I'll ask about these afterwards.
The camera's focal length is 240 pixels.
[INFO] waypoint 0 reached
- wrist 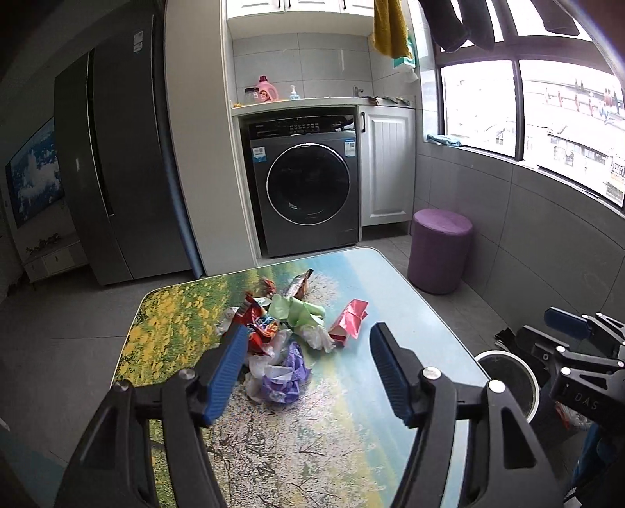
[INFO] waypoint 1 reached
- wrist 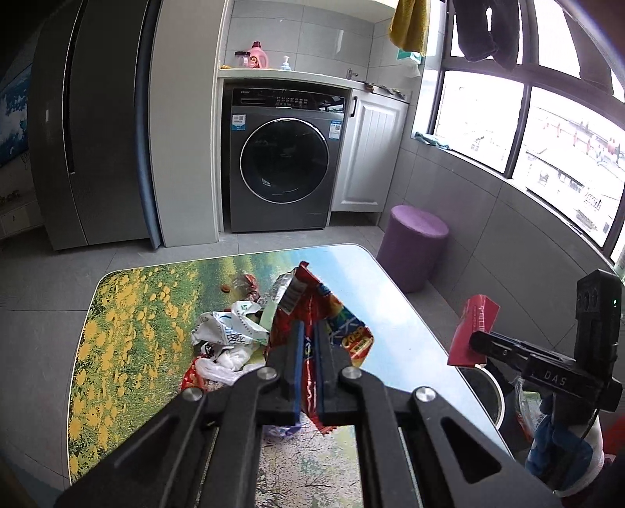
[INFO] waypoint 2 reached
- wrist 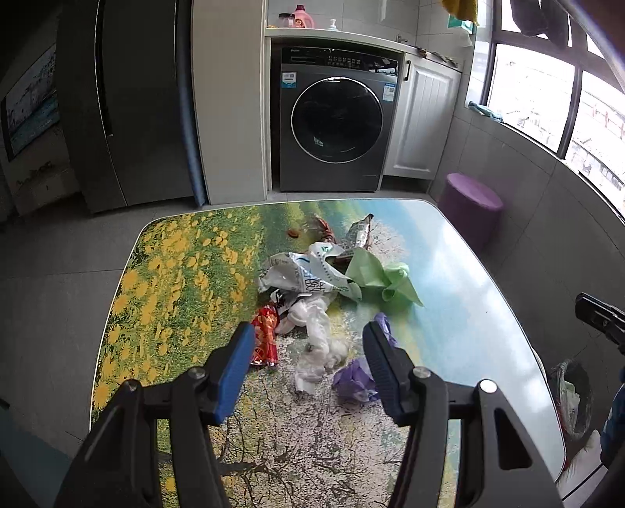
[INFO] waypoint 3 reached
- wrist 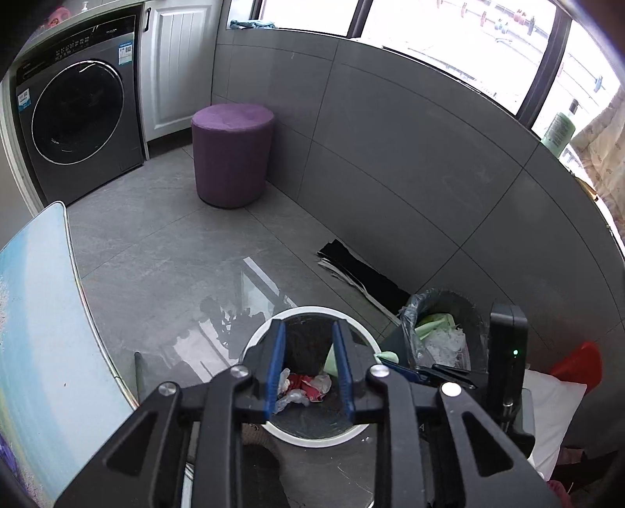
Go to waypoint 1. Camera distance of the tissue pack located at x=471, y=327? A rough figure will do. 184 mm
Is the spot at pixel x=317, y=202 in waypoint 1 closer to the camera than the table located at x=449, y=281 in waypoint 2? Nope
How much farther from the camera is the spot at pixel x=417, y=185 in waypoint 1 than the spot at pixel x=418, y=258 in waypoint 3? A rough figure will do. 529 mm
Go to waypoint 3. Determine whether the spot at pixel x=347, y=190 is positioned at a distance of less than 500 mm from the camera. Nope
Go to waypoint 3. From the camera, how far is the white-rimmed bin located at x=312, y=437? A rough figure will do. 303 mm
